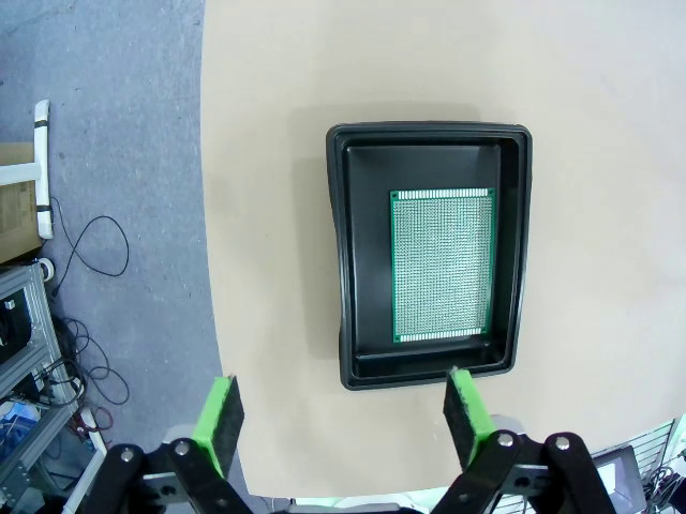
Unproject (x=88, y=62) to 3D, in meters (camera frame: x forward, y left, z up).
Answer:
(0.945, 0.830, 0.649)

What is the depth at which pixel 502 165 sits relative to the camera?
0.854 ft

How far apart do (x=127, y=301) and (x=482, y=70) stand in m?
1.292

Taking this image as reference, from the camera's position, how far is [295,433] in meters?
0.325

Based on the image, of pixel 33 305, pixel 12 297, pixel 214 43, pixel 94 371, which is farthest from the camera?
pixel 94 371

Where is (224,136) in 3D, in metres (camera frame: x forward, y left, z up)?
(0.252, 0.083, 0.088)

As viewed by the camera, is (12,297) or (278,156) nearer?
(278,156)

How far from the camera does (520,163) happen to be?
240 mm

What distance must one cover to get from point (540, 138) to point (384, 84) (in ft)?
0.425

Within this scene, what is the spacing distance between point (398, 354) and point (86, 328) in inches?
53.45

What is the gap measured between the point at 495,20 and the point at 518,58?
34mm

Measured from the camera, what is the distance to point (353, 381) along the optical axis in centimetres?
28.1

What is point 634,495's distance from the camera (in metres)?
0.492

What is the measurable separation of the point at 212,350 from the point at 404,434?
1058 mm

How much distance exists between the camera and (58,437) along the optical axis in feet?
4.553

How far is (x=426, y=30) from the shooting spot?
23.9 cm

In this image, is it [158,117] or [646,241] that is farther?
[158,117]

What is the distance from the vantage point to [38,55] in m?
0.905

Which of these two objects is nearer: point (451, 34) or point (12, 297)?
point (451, 34)

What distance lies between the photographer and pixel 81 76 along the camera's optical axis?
0.956m

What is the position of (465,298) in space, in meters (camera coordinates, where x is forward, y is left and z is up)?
(0.296, -0.097, -0.029)

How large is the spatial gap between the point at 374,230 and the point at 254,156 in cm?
10.0

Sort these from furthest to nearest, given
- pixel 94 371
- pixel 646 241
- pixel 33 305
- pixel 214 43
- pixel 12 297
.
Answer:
1. pixel 94 371
2. pixel 33 305
3. pixel 12 297
4. pixel 646 241
5. pixel 214 43
